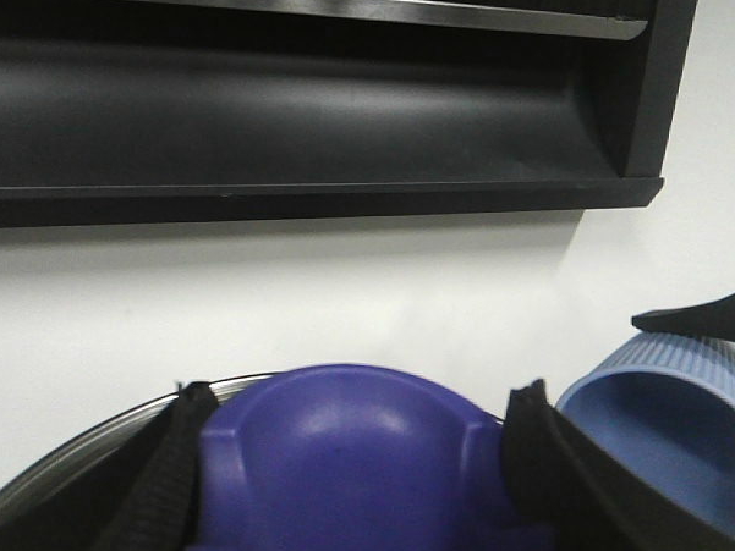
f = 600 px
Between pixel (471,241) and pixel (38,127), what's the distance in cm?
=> 31.4 centimeters
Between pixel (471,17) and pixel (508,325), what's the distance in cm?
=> 26.1 centimeters
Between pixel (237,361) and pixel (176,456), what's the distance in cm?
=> 36.6 centimeters
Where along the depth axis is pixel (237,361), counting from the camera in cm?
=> 44.7 centimeters
